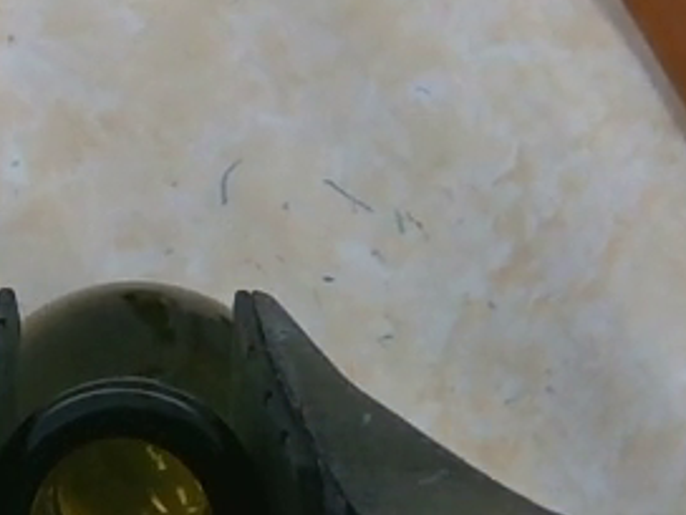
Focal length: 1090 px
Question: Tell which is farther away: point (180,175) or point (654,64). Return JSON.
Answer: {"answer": "point (654,64)"}

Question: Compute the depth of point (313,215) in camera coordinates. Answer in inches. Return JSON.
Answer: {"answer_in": 18.6}

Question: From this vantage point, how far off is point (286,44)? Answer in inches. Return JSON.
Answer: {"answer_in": 19.1}

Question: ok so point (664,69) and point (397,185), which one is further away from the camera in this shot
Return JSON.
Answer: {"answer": "point (664,69)"}

